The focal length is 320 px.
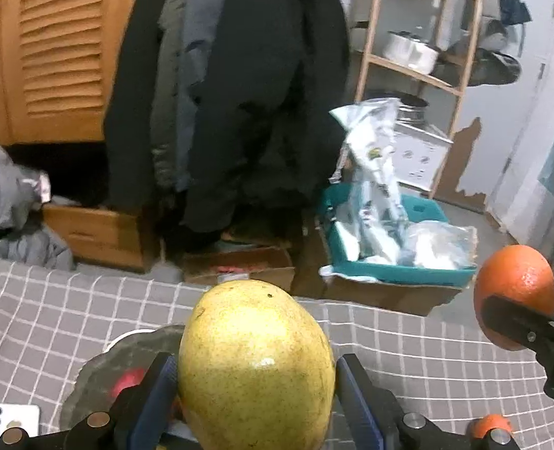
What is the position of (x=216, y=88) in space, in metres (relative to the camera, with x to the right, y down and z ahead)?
(-0.095, -0.229, 0.481)

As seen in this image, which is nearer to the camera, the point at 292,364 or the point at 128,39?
the point at 292,364

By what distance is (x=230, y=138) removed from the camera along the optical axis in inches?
20.40

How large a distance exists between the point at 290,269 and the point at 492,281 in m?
0.654

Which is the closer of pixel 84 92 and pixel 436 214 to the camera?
pixel 84 92

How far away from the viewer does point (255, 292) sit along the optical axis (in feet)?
0.358

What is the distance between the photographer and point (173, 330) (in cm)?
34.9

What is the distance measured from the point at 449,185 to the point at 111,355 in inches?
76.25

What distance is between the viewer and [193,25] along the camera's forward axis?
445mm

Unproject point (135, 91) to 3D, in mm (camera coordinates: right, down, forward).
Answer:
(-254, -260, 509)

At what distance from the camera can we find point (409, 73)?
2.287 feet

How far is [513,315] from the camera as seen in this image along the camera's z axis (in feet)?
0.391

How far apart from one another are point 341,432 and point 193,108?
0.536 metres

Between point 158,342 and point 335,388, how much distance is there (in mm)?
306

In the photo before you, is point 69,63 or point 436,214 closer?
point 69,63

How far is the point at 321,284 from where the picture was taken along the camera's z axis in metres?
0.640

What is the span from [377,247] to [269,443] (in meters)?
0.597

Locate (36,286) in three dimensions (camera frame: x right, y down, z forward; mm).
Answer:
(-351, 76, 355)

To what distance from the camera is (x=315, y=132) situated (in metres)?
0.597

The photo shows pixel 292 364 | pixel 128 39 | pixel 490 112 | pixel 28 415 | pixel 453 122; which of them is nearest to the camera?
pixel 292 364

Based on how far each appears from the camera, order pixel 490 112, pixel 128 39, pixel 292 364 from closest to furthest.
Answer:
pixel 292 364, pixel 128 39, pixel 490 112

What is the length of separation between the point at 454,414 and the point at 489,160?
1779mm

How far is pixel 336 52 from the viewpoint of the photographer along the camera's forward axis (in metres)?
0.559
